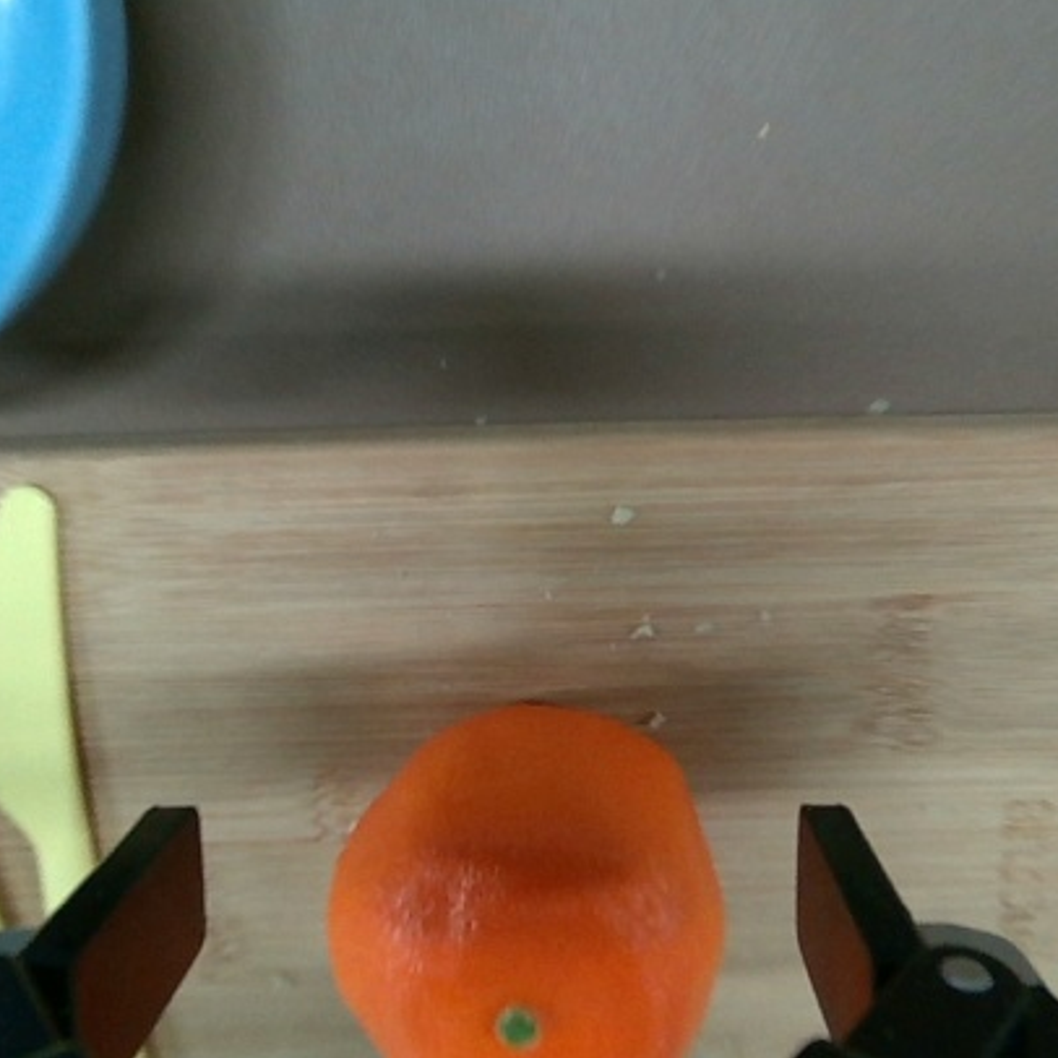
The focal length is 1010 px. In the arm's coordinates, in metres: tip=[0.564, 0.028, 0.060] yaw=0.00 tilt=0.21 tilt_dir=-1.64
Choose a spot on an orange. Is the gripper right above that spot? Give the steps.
Orange: at (525, 905)
Spot straight below the gripper: (511, 745)
Offset right in the image ≈ 0.004 m
Offset up in the image ≈ -0.011 m
Image right, in the arm's axes = (cos(yaw), sin(yaw)) = (cos(0.00), sin(0.00)) = (1.000, 0.000)
Image up, in the arm's axes = (-sin(yaw), cos(yaw)) = (0.000, 1.000)
Move = offset right * image right + offset up * image up = 0.004 * (1.000, 0.000) + (-0.011) * (0.000, 1.000) = (0.004, -0.011) m
New position = tip + move = (0.564, 0.028) + (0.004, -0.011) = (0.568, 0.017) m
Length of the move = sqrt(0.004^2 + (-0.011)^2) = 0.012 m
Lined up (within 0.02 m)? 0.012 < 0.02, so yes
